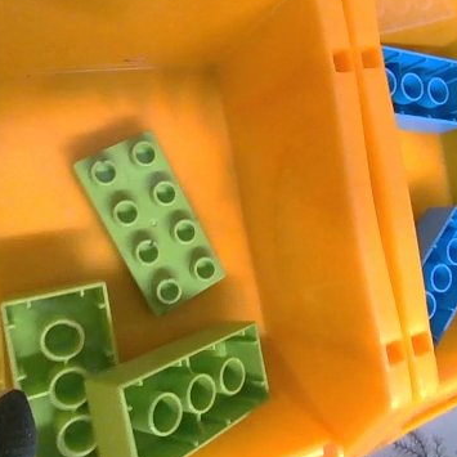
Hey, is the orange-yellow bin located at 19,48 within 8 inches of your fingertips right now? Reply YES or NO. YES
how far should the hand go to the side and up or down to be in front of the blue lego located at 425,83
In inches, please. right: 2.9, up: 1.2
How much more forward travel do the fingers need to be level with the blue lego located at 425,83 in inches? 6.8
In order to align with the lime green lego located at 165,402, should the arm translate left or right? left
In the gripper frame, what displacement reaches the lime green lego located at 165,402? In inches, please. left: 1.4, down: 1.9, forward: 2.0
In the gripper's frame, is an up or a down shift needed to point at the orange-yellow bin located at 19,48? up
